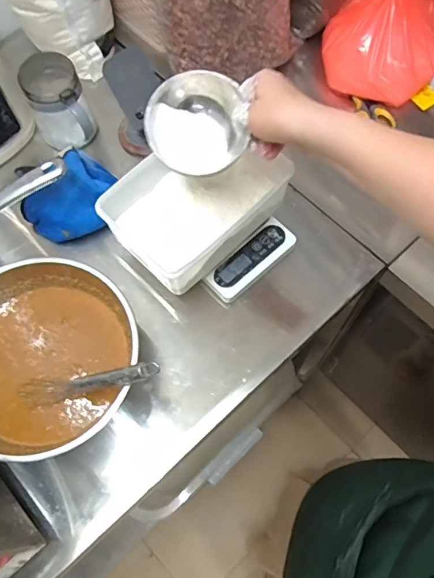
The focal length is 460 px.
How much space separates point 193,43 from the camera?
69.8 cm

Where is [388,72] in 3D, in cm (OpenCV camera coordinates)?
(26.1, -32.7, 73.2)

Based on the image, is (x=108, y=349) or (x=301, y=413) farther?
(x=301, y=413)

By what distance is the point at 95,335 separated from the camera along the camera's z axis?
579mm

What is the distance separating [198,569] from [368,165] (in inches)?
47.05

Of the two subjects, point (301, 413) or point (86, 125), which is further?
point (301, 413)

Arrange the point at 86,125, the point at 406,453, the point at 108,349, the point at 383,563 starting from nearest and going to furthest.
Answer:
the point at 383,563 < the point at 108,349 < the point at 86,125 < the point at 406,453

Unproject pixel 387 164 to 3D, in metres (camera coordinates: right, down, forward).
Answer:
(0.143, -0.103, 0.396)

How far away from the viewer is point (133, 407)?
591 mm

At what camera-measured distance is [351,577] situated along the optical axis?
1.404 feet

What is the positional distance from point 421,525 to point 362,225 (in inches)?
15.97

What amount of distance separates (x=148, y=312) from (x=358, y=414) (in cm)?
95.3

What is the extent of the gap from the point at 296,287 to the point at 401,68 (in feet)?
1.256

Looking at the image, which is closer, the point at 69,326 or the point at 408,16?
the point at 69,326

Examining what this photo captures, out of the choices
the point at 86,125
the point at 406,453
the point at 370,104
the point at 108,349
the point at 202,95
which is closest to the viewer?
the point at 202,95

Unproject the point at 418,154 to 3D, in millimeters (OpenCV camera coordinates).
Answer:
(165, -108, 385)

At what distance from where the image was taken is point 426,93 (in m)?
0.775

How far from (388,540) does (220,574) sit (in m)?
0.956

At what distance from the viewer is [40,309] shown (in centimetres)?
59.3

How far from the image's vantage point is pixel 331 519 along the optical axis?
1.879 feet

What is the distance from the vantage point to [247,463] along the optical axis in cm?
132.7

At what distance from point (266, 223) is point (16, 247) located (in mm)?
568

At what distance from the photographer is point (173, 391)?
59.9cm
